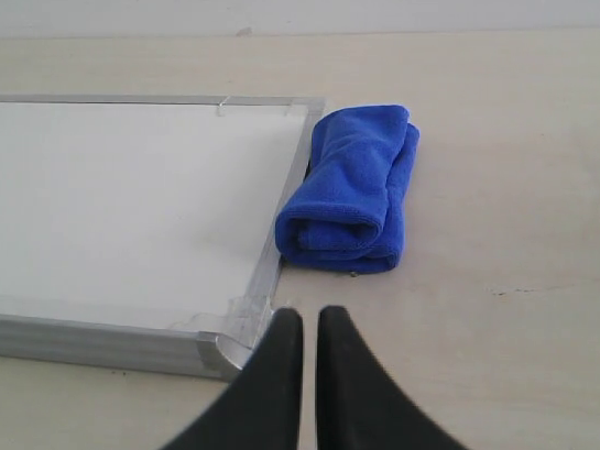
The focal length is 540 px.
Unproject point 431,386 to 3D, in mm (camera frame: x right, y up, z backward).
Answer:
(69, -85, -290)

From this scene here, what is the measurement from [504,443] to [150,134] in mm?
399

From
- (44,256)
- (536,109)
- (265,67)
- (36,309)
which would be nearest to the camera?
(36,309)

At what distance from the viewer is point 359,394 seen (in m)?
0.082

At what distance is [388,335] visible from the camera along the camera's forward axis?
1.039 ft

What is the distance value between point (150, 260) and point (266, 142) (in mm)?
159

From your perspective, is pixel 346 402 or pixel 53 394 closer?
pixel 346 402

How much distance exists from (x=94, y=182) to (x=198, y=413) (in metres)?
0.251

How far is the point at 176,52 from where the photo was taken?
661mm

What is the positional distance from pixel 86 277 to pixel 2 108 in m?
0.316

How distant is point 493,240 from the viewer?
0.363 meters

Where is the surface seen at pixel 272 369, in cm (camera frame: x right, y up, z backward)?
(-0.4, -2.3, -8.9)

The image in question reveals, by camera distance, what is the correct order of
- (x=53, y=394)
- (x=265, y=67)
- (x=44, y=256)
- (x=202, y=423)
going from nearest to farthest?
(x=202, y=423) < (x=53, y=394) < (x=44, y=256) < (x=265, y=67)

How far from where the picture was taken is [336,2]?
633mm

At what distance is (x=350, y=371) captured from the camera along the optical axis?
0.089 m

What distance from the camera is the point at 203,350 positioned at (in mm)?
298

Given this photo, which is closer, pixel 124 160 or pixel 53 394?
pixel 53 394

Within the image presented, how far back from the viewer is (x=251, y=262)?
37.3cm

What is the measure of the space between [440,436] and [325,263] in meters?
0.288

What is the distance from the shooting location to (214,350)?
0.969ft

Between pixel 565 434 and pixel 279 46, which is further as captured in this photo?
pixel 279 46

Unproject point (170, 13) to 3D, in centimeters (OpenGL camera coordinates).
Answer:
(-16.5, 26.9, -68.7)

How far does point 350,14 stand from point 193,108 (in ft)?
0.764
